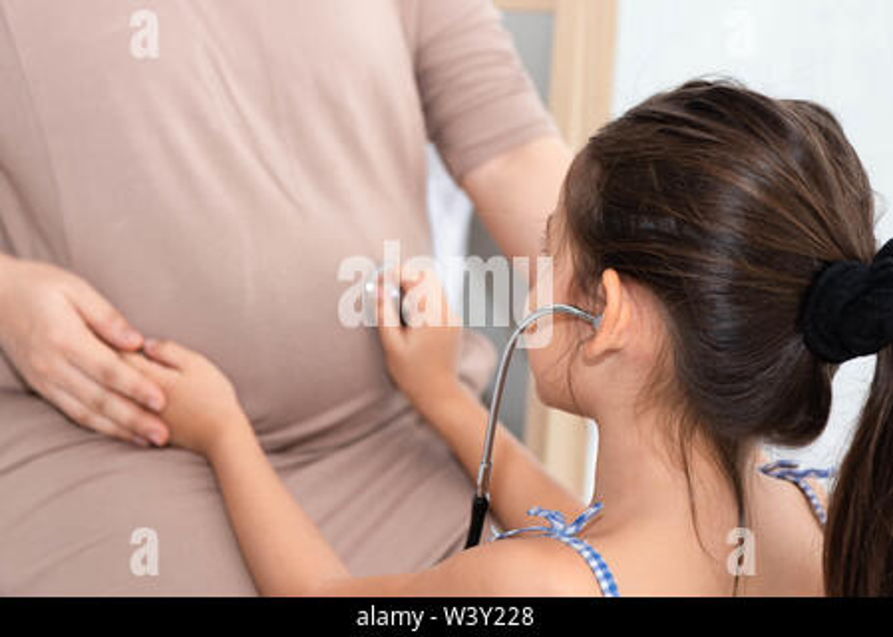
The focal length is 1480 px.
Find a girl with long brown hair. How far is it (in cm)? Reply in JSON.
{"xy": [655, 375], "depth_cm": 81.3}
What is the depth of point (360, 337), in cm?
101.0
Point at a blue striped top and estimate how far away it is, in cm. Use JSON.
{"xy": [597, 560], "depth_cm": 77.3}
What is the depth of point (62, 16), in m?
0.951
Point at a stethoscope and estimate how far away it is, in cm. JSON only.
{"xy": [498, 393], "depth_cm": 85.0}
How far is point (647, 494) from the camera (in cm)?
82.0
